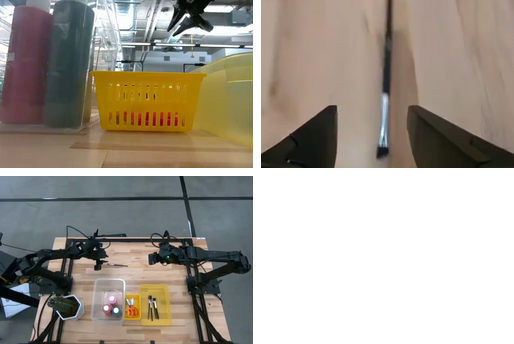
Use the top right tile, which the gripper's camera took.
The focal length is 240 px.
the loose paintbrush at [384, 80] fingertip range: 99 mm
